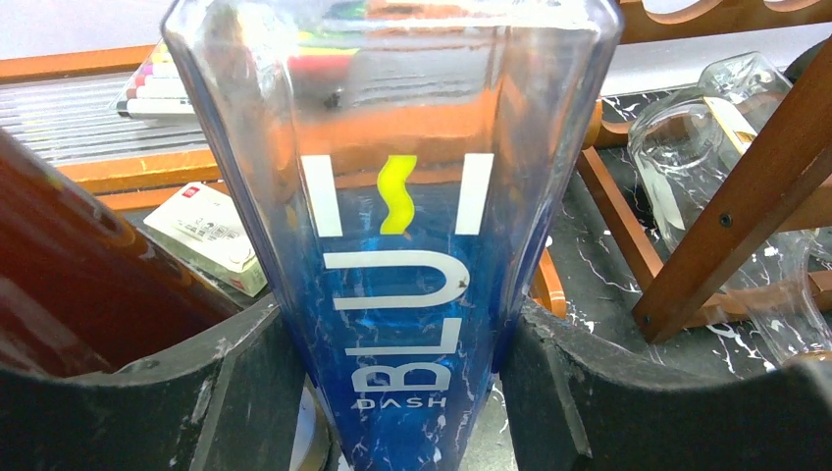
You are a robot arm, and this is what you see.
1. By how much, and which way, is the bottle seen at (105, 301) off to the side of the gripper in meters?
From here, 0.080 m left.
